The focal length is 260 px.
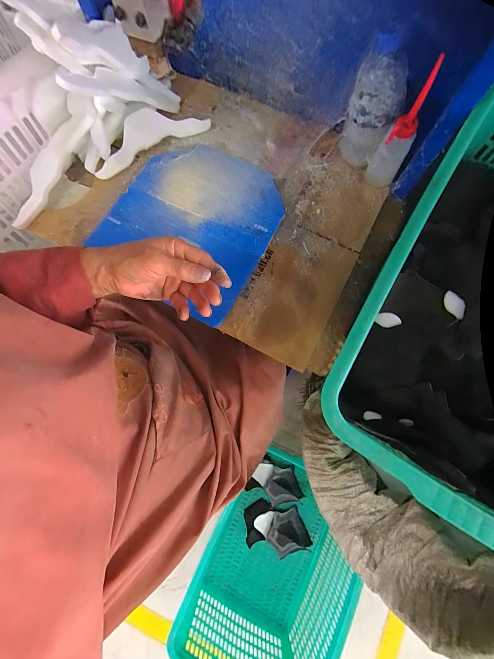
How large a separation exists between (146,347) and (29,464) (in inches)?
10.67

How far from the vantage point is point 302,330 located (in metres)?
0.426

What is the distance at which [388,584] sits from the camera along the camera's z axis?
1.361ft

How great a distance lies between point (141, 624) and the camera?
0.866 m

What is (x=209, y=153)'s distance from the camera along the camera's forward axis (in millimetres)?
525

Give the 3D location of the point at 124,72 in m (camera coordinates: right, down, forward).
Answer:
(-0.216, -0.453, 0.459)

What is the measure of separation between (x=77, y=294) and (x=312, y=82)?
57.8 cm

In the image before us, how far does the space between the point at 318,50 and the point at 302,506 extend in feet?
3.933

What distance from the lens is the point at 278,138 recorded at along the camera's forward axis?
1.753 ft

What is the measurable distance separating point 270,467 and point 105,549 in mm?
831

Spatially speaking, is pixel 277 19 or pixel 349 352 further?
pixel 277 19

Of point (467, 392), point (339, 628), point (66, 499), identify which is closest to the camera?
point (66, 499)

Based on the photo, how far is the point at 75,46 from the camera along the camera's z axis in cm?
40.8

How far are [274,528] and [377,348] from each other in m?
0.791

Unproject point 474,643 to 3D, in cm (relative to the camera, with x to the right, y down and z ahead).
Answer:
(29.6, 40.9, 33.8)

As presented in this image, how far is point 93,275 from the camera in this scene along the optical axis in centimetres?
30.2

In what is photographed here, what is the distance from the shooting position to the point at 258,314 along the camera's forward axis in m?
0.440

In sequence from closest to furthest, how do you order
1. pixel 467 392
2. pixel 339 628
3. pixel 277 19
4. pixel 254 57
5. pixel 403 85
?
pixel 467 392
pixel 403 85
pixel 277 19
pixel 254 57
pixel 339 628

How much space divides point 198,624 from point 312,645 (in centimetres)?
32.0

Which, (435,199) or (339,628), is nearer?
(435,199)

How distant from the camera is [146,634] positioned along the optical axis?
849mm

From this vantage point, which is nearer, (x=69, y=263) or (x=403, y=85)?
(x=69, y=263)

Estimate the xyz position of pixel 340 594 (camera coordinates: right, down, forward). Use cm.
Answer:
(25.8, 72.8, 71.4)
